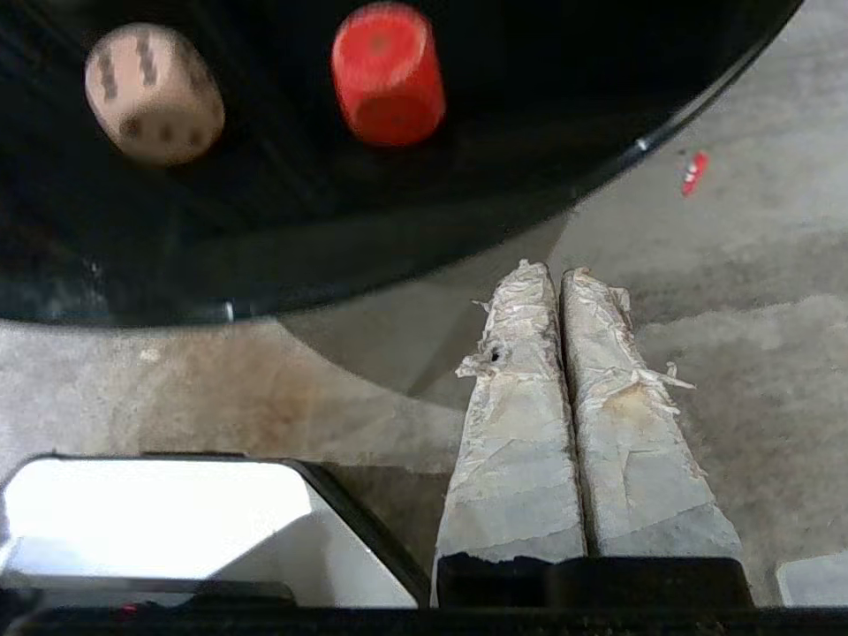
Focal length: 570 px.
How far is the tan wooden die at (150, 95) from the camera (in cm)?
29.4
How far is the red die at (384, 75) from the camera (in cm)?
29.0
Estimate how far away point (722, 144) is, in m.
0.775
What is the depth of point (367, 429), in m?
0.703
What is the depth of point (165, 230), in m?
0.313
